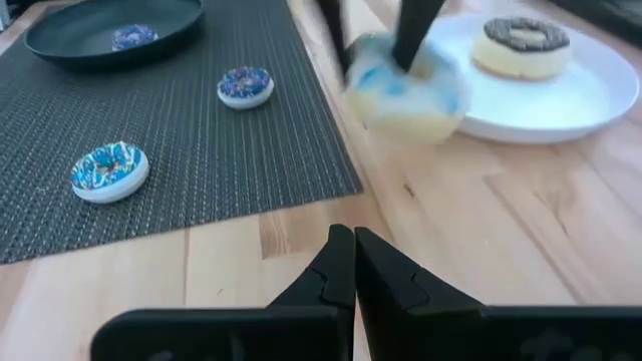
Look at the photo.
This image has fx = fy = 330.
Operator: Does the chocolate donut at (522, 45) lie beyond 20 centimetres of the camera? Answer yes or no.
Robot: Yes.
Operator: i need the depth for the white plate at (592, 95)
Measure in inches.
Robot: 10.5 inches.
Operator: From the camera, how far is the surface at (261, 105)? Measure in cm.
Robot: 29.2 centimetres.
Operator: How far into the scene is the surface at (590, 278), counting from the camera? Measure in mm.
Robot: 172 millimetres.
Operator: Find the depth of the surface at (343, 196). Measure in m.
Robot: 0.218 metres.
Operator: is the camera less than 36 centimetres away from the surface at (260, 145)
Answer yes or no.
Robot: Yes.
